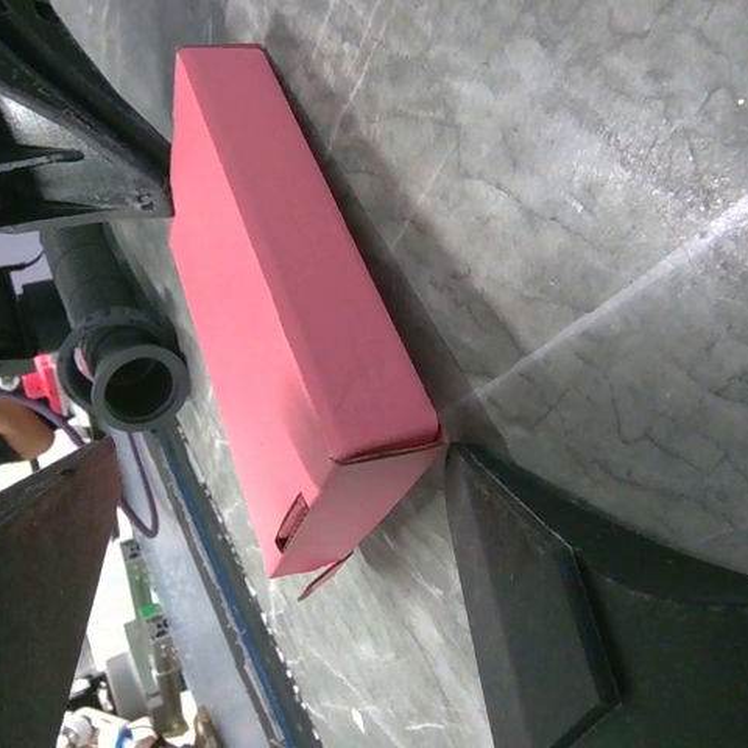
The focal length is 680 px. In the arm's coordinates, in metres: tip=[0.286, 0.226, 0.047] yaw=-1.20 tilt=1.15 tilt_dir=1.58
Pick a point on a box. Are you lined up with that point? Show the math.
Box: at (332, 421)
Going straight down, the gripper lands at: (297, 451)
Offset right in the picture ≈ 0.011 m
Offset up in the picture ≈ 0.014 m
Picture right, in the arm's axes = (cos(yaw), sin(yaw)) = (cos(-1.20), sin(-1.20)) = (0.362, -0.932)
Picture up, in the arm's axes = (-sin(yaw), cos(yaw)) = (0.932, 0.362)
Move = offset right × picture right + offset up × picture up = 0.011 × (0.362, -0.932) + 0.014 × (0.932, 0.362) = (0.017, -0.005) m
Goal = tip + move = (0.286, 0.226) + (0.017, -0.005) = (0.303, 0.221) m
Distance to move = √(0.017² + (-0.005)²) = 0.018 m
Lined up (within 0.02 m)? 0.018 < 0.02, so yes
